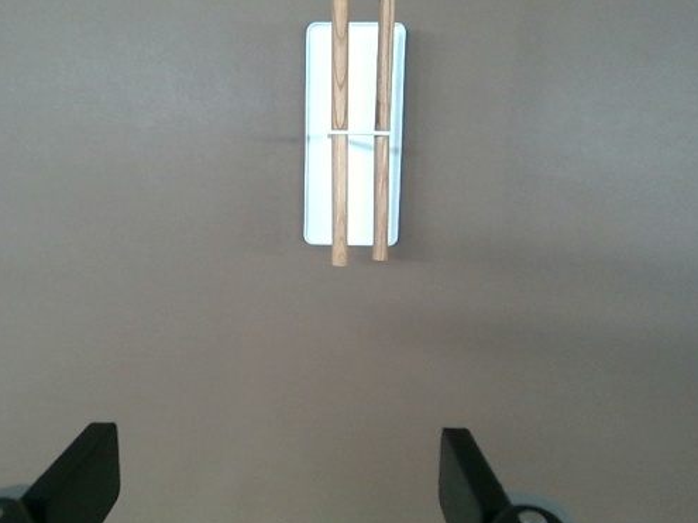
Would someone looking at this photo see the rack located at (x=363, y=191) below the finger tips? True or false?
False.
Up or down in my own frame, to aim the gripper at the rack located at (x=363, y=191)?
Up.
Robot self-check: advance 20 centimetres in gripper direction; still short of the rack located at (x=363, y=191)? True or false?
True.
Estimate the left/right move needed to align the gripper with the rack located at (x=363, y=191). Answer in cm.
6.2 centimetres to the right.
